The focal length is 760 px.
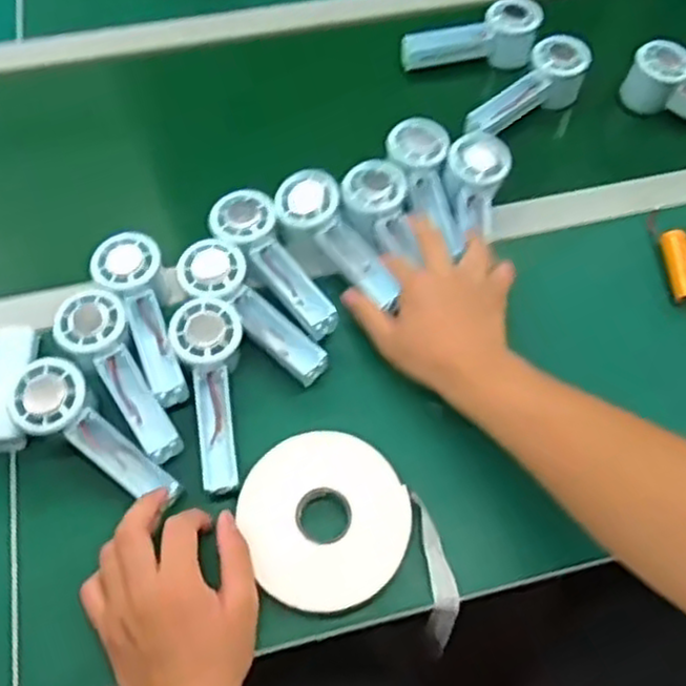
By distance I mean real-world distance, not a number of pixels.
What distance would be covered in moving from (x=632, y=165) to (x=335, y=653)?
67.1 cm

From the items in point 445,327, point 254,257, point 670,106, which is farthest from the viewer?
point 670,106

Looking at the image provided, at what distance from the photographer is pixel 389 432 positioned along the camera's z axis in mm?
674

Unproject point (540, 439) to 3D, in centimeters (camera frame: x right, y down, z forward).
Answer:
(13.8, 6.6, 54.2)

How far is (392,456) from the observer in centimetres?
67.0

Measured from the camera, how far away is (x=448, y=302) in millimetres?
632

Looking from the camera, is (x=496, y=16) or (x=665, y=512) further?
(x=496, y=16)

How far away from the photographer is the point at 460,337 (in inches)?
23.99

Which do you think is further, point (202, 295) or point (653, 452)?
point (202, 295)

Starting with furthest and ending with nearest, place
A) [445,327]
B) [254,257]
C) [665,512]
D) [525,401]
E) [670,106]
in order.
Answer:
1. [670,106]
2. [254,257]
3. [445,327]
4. [525,401]
5. [665,512]

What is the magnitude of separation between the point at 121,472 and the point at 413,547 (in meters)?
0.23

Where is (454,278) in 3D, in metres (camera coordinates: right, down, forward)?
(0.095, -0.056, 0.649)

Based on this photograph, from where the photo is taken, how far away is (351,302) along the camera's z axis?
670mm

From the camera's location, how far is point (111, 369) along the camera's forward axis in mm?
636

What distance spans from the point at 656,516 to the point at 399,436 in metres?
0.24

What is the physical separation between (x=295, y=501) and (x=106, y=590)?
14.7cm

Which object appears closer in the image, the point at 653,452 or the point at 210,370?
the point at 653,452

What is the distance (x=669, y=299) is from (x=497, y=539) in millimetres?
276

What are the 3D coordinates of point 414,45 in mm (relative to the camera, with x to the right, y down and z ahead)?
(81, -335, 827)

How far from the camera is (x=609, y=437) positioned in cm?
51.8

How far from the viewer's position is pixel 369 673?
2.226ft

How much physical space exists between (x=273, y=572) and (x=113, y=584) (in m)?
0.11

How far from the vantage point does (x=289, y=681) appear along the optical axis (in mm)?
666
